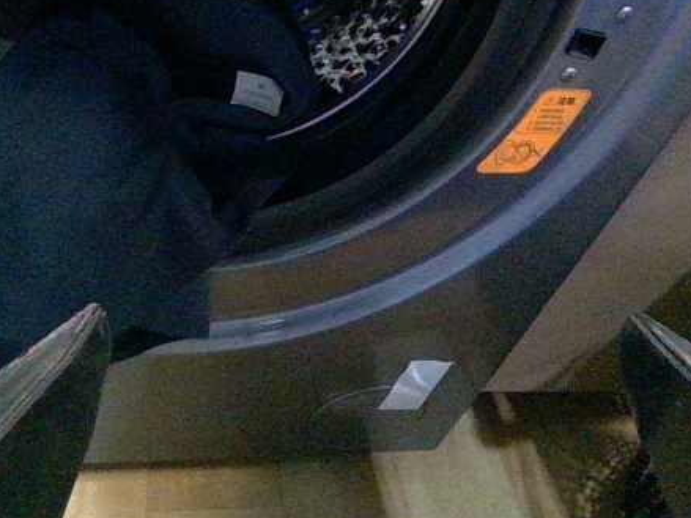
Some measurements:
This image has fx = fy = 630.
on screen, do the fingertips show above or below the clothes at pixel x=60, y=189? Below
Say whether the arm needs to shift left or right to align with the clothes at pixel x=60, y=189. Left
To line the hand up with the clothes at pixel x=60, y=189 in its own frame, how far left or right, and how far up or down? 5.4 inches to the left, 3.6 inches down
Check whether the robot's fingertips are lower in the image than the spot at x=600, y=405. No
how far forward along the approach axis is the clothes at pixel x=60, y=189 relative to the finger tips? 8.7 inches
